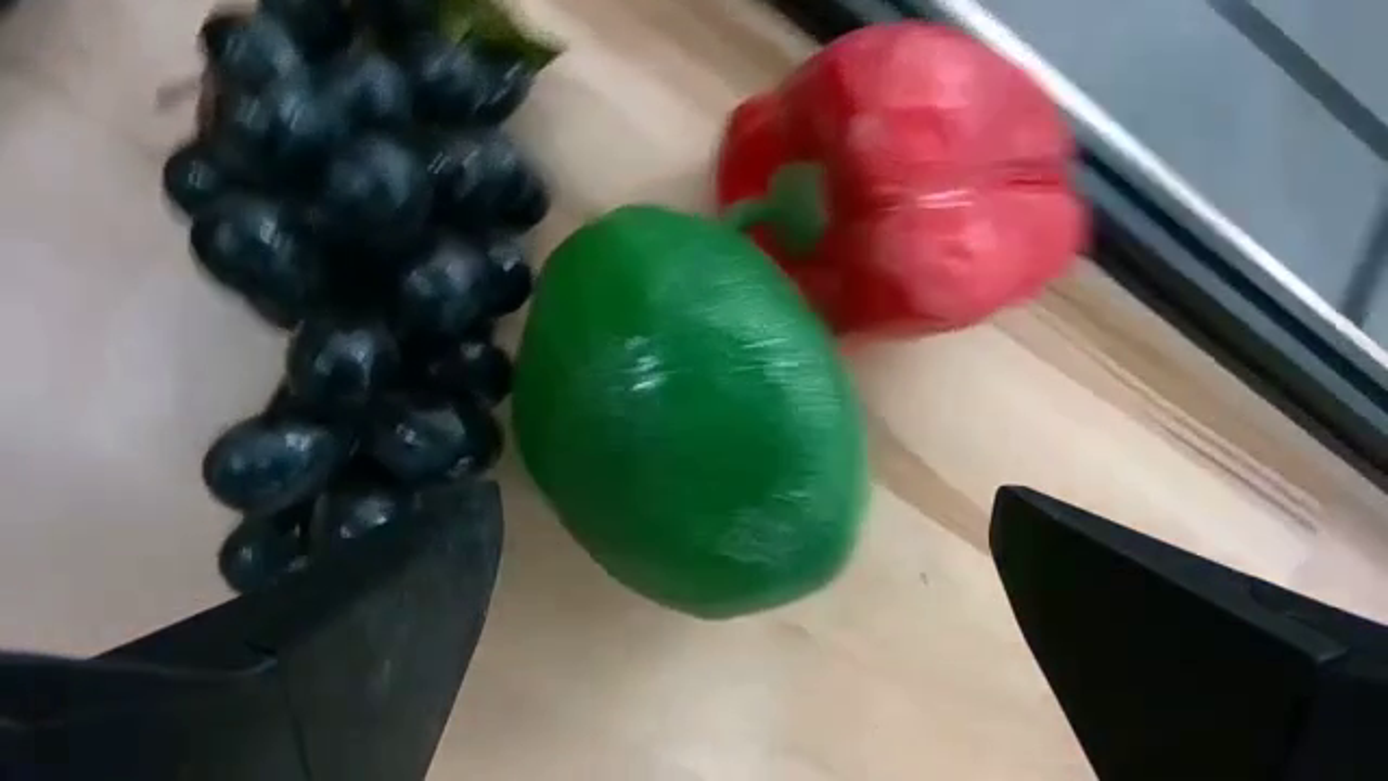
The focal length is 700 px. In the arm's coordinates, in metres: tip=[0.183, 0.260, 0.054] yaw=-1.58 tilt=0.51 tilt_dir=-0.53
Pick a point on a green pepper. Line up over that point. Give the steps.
Green pepper: at (692, 437)
Spot straight below the gripper: (732, 511)
Error right in the image ≈ -0.007 m
Error up in the image ≈ 0.013 m
Image right, in the arm's axes = (cos(yaw), sin(yaw)) = (cos(-1.58), sin(-1.58)) = (-0.009, -1.000)
Image up, in the arm's axes = (-sin(yaw), cos(yaw)) = (1.000, -0.009)
Move = error right · image right + error up · image up = -0.007 · (-0.009, -1.000) + 0.013 · (1.000, -0.009) = (0.013, 0.007) m
Goal = tip + move = (0.183, 0.260) + (0.013, 0.007) = (0.196, 0.267) m
Length of the move = √(0.013² + 0.007²) = 0.015 m
Lined up already (within 0.02 m)? 0.015 < 0.02, so yes
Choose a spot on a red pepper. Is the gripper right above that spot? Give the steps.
Red pepper: at (911, 168)
Spot straight below the gripper: (732, 511)
Error right in the image ≈ 0.043 m
Error up in the image ≈ 0.072 m
Image right, in the arm's axes = (cos(yaw), sin(yaw)) = (cos(-1.58), sin(-1.58)) = (-0.009, -1.000)
Image up, in the arm's axes = (-sin(yaw), cos(yaw)) = (1.000, -0.009)
Move = error right · image right + error up · image up = 0.043 · (-0.009, -1.000) + 0.072 · (1.000, -0.009) = (0.072, -0.044) m
Goal = tip + move = (0.183, 0.260) + (0.072, -0.044) = (0.255, 0.216) m
Length of the move = √(0.072² + (-0.044)²) = 0.084 m
Lined up (within 0.02 m)? 0.084 ≥ 0.02, so no
